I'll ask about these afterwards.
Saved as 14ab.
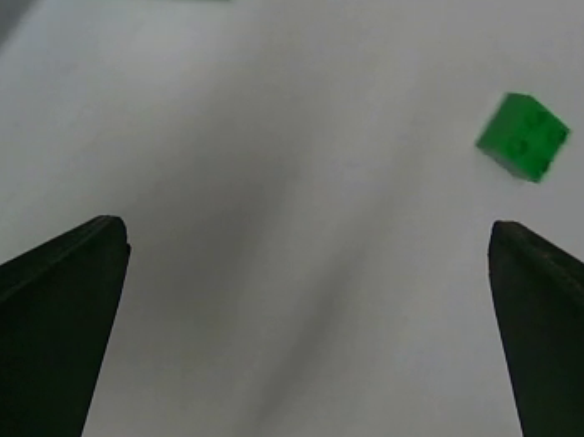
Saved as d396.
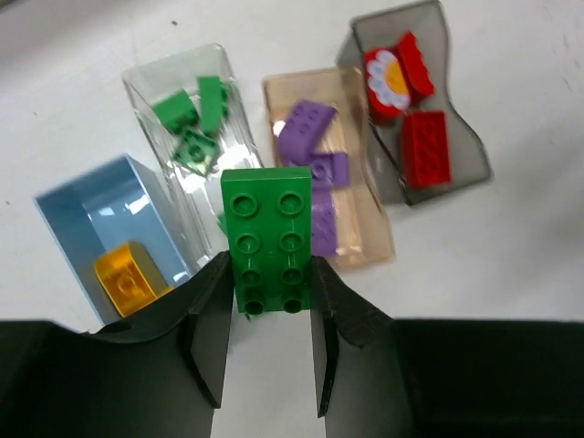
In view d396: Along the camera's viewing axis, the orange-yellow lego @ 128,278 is 286 millimeters out.
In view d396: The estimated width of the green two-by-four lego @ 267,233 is 31 millimeters.
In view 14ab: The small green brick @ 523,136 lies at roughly 309 millimeters from the camera.
